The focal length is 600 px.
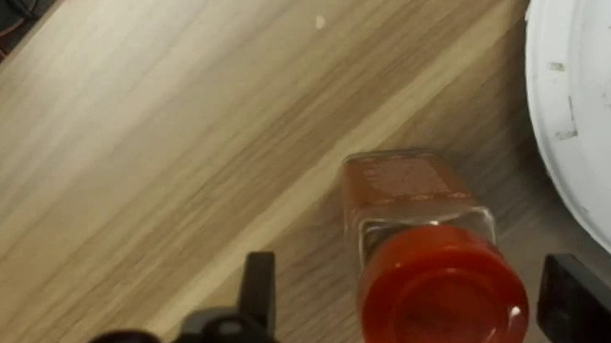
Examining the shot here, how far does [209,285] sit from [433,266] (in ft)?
0.475

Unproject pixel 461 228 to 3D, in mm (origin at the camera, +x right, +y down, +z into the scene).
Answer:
(42, 15, 161)

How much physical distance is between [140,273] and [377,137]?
4.77 inches

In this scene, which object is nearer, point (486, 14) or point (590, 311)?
point (590, 311)

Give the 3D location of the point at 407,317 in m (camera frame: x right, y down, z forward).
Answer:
(0.026, 0.038, 0.152)

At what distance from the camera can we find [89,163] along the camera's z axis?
25.3 cm

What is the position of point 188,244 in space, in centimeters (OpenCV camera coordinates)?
(-5.2, 3.3, 26.3)

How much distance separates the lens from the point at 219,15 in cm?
23.7

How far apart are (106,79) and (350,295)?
140 mm

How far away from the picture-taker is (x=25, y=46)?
242 millimetres

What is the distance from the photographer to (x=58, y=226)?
261 mm

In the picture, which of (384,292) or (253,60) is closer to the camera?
(384,292)

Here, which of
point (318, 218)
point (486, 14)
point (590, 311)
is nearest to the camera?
point (590, 311)

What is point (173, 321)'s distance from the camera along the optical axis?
0.896ft

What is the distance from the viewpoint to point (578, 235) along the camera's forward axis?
0.261 meters

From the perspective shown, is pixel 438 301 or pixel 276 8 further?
pixel 276 8

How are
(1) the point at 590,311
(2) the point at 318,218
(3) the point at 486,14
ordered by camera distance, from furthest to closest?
(2) the point at 318,218, (3) the point at 486,14, (1) the point at 590,311

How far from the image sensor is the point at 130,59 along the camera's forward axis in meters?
0.242

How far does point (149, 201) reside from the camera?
0.258 m

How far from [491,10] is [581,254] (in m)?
0.114

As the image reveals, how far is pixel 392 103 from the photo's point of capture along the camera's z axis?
246mm

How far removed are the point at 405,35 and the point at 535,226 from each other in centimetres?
10.1

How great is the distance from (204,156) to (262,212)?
1.35 inches
